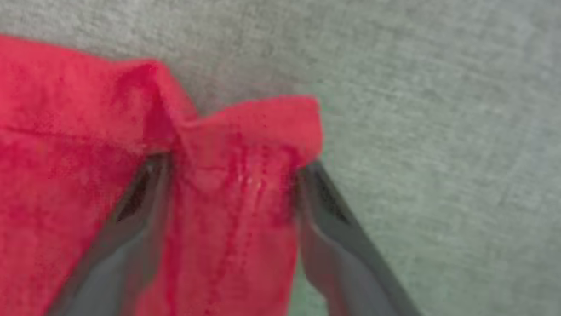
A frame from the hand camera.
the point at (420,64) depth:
3.7 in
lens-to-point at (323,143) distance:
3.7 in
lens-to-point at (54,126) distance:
3.1 in
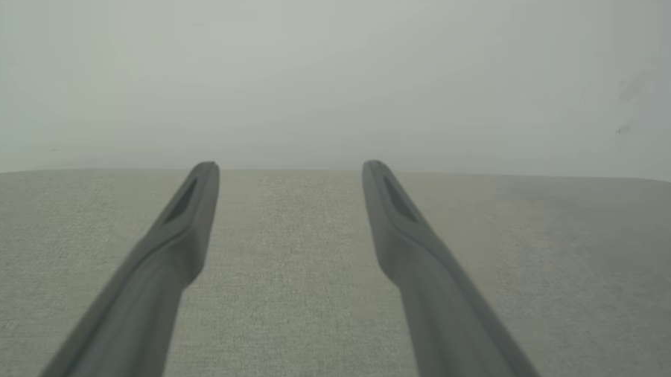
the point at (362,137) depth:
27.3 in
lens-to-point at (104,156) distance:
24.9 in
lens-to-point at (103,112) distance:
23.3 in
